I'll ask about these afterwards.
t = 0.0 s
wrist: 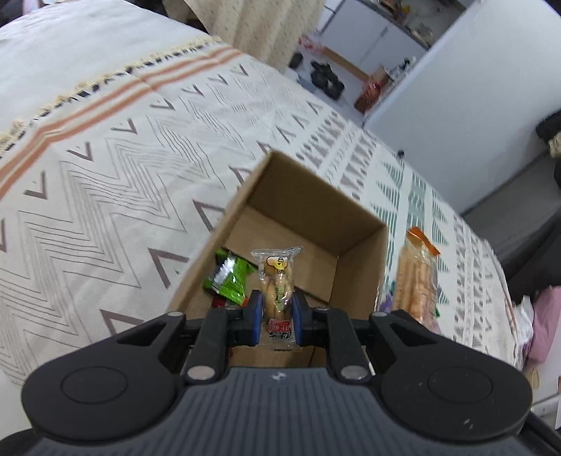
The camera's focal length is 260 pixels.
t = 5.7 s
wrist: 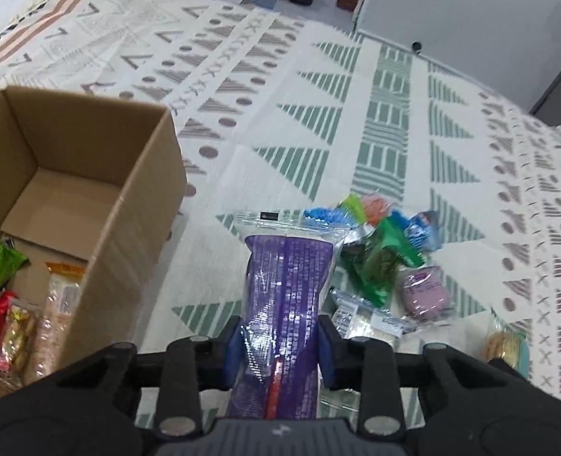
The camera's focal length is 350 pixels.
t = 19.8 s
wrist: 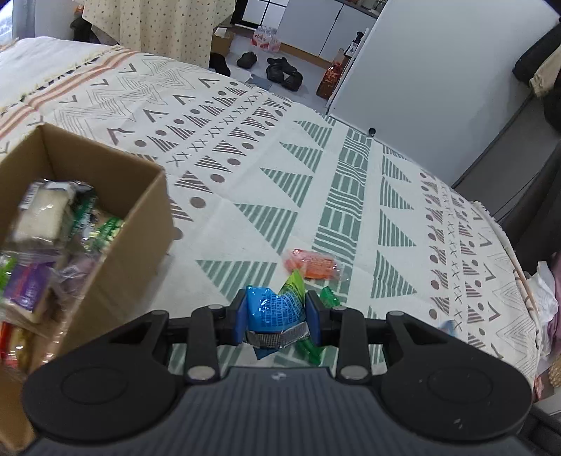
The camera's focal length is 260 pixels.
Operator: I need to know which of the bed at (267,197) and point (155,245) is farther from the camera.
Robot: bed at (267,197)
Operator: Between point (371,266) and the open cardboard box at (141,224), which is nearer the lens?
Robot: open cardboard box at (141,224)
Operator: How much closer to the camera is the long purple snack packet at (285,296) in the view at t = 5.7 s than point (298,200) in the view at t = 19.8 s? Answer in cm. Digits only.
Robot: 18.4
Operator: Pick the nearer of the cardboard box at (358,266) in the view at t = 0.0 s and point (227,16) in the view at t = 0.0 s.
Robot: cardboard box at (358,266) in the view at t = 0.0 s
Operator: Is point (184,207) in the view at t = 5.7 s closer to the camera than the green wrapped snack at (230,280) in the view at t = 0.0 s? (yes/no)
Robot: No.
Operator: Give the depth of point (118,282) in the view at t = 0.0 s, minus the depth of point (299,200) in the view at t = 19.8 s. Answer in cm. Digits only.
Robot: -11.1
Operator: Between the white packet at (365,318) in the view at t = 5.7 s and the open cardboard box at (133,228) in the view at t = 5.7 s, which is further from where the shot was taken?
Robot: white packet
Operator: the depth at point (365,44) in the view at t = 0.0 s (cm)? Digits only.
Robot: 192.0
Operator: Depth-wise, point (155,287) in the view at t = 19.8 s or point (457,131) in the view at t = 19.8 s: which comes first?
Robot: point (155,287) in the view at t = 19.8 s
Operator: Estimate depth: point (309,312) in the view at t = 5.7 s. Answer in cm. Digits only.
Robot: 13.9
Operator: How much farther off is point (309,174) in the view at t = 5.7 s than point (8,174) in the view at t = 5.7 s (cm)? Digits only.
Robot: 10.0
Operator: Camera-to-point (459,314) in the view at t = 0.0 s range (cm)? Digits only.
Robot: 43.1
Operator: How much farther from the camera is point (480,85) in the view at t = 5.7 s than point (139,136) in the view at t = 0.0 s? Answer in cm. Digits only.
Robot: 99.7
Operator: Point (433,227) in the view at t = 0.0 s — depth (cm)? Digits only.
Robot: 52.7
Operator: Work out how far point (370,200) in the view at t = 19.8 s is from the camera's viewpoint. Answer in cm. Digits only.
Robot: 37.0
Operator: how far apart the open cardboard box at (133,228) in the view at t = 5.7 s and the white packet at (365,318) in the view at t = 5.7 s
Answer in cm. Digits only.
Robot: 15.6
